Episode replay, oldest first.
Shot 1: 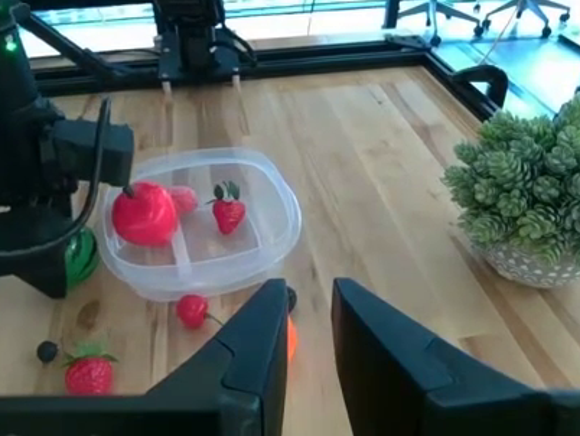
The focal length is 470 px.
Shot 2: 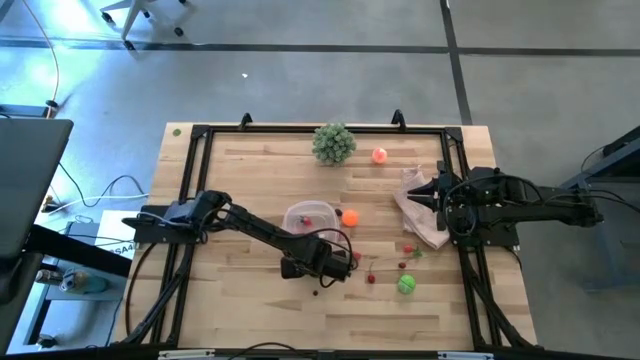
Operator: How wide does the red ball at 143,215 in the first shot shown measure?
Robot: ~0.057 m.
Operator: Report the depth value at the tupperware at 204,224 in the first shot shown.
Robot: ~0.465 m.
